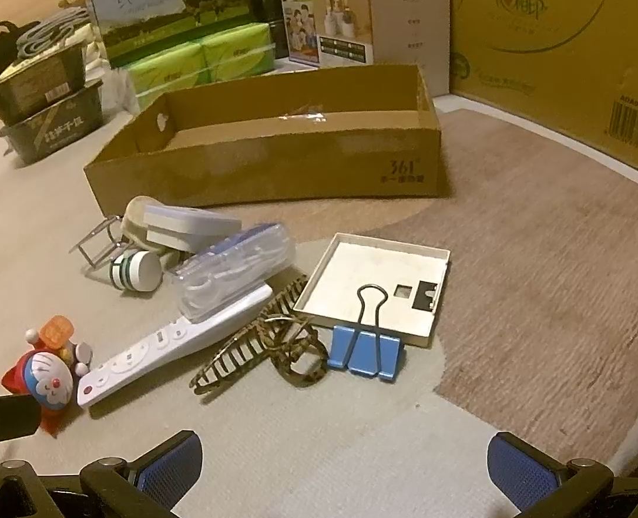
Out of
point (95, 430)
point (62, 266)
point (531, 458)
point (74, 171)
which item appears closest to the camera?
point (531, 458)

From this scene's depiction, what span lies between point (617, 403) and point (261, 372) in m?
0.213

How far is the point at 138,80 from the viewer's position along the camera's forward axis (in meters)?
0.622

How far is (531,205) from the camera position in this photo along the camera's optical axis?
1.164 ft

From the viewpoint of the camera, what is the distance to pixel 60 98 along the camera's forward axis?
0.633 metres

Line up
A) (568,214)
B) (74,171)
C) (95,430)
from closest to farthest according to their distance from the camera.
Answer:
(95,430) < (568,214) < (74,171)

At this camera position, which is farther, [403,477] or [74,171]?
[74,171]

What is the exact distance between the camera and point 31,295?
1.156 ft

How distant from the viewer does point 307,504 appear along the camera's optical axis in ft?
0.616

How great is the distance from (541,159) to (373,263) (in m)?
0.248

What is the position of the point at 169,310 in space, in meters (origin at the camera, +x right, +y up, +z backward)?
(-0.110, -0.035, -0.308)

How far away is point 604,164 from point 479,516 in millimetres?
408

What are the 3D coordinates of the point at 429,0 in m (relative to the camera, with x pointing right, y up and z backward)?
(0.133, 0.339, -0.484)

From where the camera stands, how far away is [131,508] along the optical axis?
0.212 ft

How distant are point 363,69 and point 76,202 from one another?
379mm

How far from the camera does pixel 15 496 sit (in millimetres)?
65

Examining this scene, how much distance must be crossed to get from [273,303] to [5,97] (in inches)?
26.03

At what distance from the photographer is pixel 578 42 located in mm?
385

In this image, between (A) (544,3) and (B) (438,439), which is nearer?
(B) (438,439)

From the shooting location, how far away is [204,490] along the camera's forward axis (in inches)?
7.83

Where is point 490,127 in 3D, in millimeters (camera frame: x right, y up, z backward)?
(200, 165, -485)

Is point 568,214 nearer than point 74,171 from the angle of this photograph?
Yes

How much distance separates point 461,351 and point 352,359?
0.216 feet
